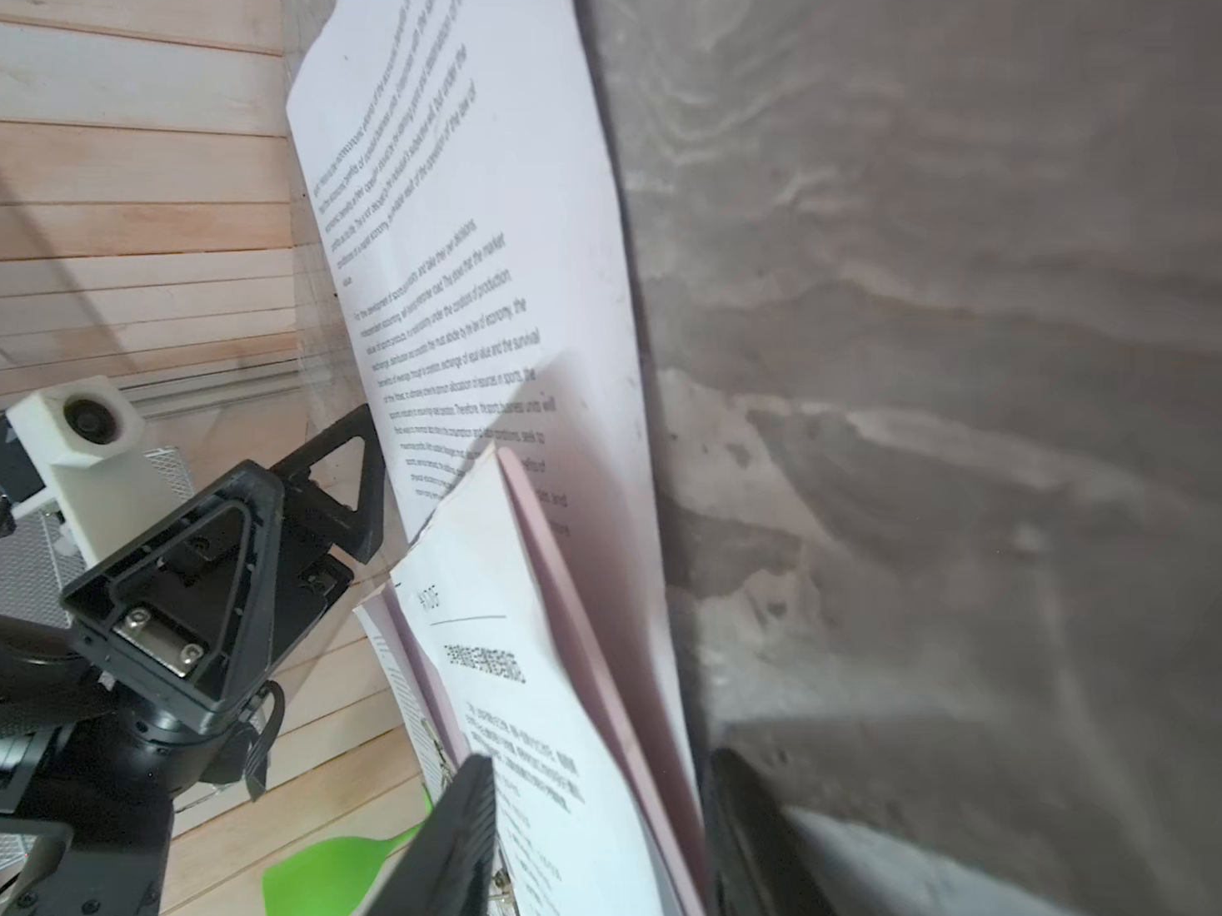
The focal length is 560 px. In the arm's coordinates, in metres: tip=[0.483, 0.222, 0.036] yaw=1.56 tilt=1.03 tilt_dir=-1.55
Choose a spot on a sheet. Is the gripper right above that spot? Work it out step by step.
Sheet: at (441, 102)
Spot straight below the gripper: (631, 760)
Error right in the image: about -0.086 m
Error up in the image: about 0.096 m
Image right, in the arm's axes = (cos(yaw), sin(yaw)) = (cos(1.56), sin(1.56)) = (0.011, 1.000)
Image up, in the arm's axes = (-sin(yaw), cos(yaw)) = (-1.000, 0.011)
Move = error right * image right + error up * image up = -0.086 * (0.011, 1.000) + 0.096 * (-1.000, 0.011) = (-0.097, -0.085) m
New position = tip + move = (0.483, 0.222) + (-0.097, -0.085) = (0.386, 0.137) m
Distance to move = sqrt((-0.097)^2 + (-0.085)^2) = 0.129 m
Lined up (within 0.02 m)? 0.129 >= 0.02, so no
